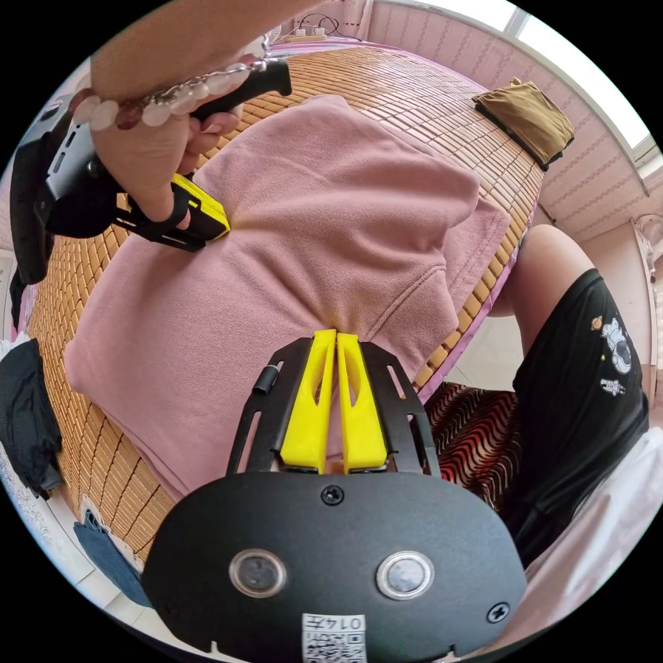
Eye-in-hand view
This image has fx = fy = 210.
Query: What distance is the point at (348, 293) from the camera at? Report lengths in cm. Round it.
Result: Approx. 19 cm
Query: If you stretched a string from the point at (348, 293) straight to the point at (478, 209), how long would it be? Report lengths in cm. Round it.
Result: Approx. 22 cm
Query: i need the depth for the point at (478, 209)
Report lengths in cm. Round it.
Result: Approx. 21 cm
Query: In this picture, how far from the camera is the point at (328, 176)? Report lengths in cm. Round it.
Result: Approx. 19 cm
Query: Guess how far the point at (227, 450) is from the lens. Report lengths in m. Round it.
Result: Approx. 0.18 m
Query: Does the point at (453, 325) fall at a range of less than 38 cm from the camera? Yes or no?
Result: Yes
